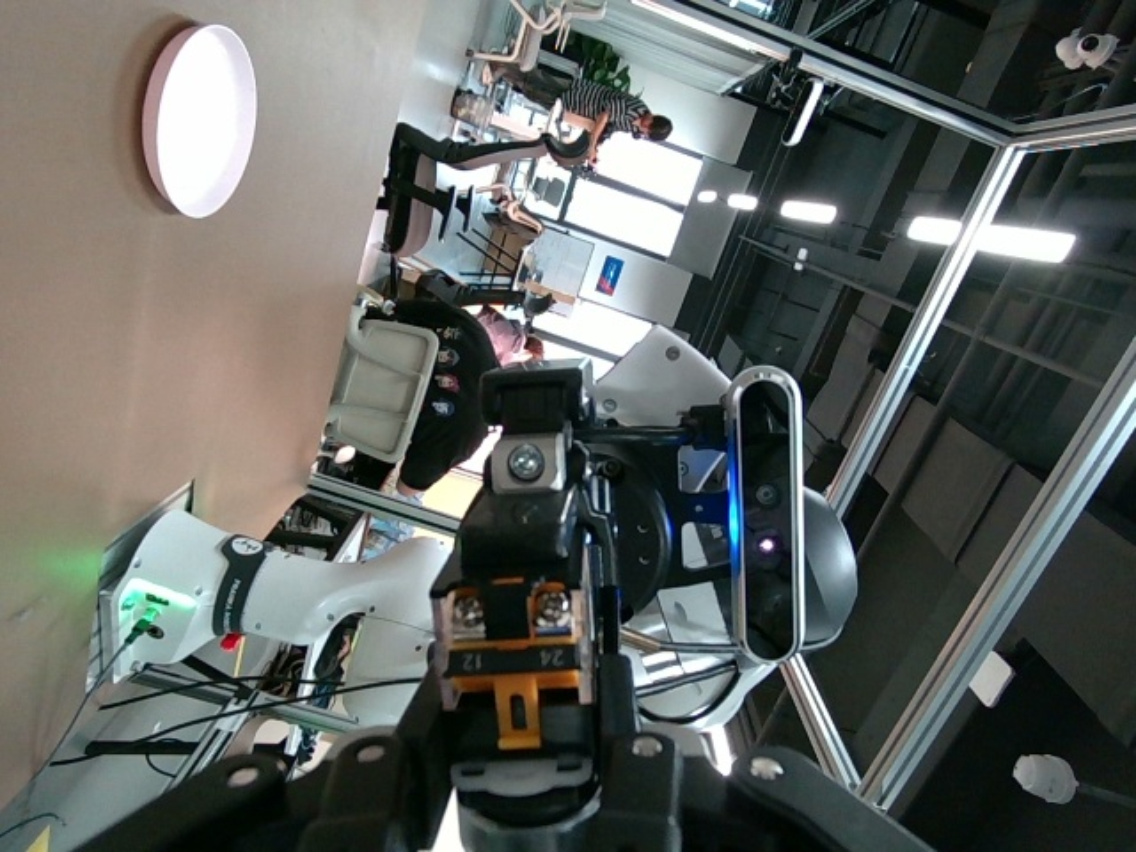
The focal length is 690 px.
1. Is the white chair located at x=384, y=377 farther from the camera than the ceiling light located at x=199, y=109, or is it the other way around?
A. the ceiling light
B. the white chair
B
